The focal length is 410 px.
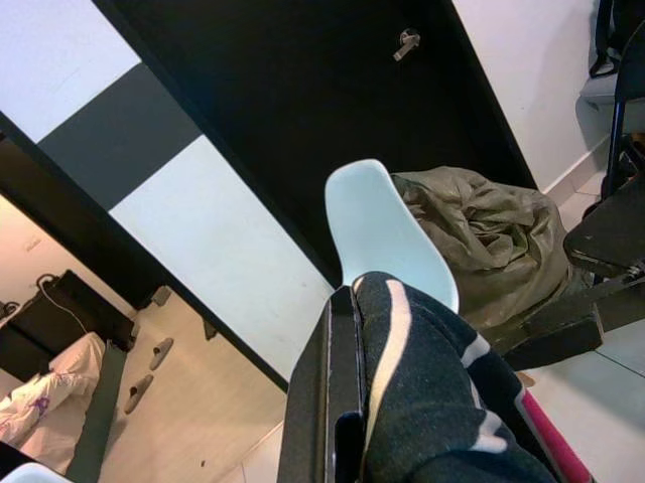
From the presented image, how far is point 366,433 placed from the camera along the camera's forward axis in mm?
66

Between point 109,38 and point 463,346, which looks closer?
point 463,346

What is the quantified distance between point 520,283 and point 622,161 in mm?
402

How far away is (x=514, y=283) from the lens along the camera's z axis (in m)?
1.095

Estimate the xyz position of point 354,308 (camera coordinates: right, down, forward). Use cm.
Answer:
(0.6, 1.4, 8.3)

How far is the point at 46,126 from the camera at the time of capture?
86.8cm

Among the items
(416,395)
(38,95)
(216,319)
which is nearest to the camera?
(416,395)

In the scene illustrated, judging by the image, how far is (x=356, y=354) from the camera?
75mm

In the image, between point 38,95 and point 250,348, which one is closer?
point 38,95

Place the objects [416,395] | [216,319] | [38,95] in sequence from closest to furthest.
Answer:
1. [416,395]
2. [38,95]
3. [216,319]

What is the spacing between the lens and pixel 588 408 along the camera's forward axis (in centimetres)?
93.9

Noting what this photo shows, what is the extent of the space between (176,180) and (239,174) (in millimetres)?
160

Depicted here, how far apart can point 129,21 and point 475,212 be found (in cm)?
100.2

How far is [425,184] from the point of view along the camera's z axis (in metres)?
1.238

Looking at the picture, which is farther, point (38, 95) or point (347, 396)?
point (38, 95)

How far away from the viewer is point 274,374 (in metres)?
1.267

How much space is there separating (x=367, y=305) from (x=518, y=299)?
3.786 ft

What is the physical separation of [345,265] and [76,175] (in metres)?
0.703

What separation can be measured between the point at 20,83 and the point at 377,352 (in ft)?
3.457

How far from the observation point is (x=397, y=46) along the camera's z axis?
1.201 m

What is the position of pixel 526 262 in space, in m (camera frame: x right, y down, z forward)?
(0.539, 0.060, 1.089)

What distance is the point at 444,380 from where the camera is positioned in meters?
0.066

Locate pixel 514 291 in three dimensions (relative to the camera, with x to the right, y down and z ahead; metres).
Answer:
(0.514, 0.141, 1.105)
